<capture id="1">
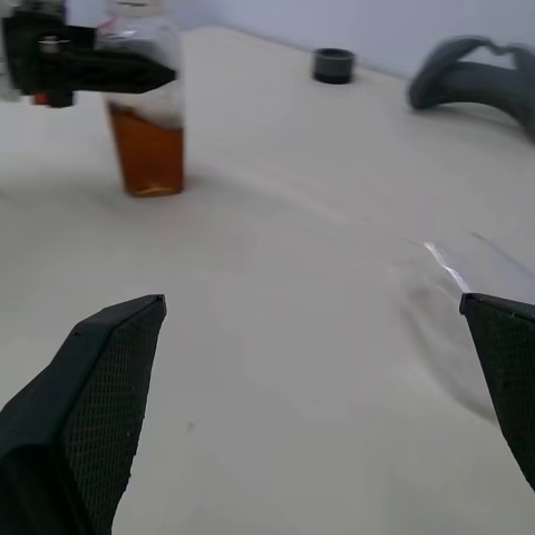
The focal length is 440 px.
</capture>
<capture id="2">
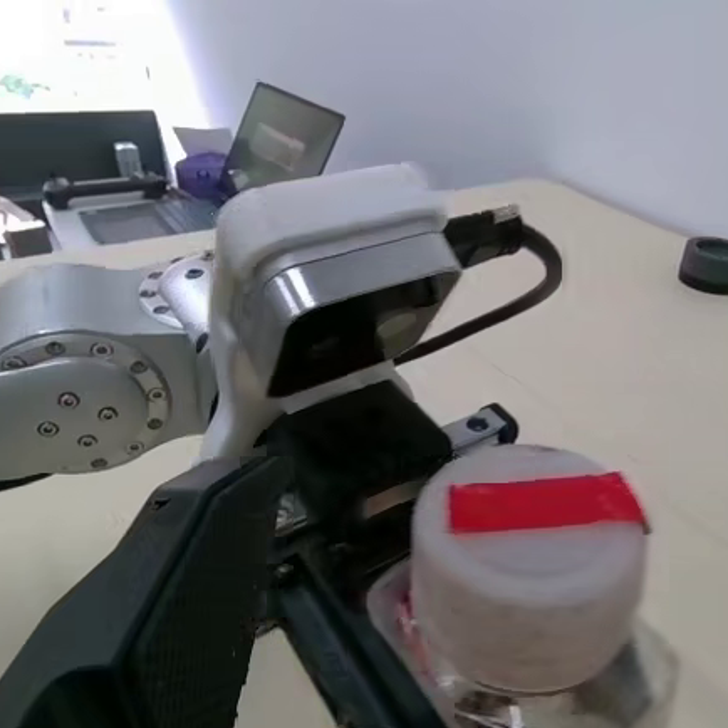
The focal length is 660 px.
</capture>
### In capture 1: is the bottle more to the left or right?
Left

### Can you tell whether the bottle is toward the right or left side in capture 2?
Right

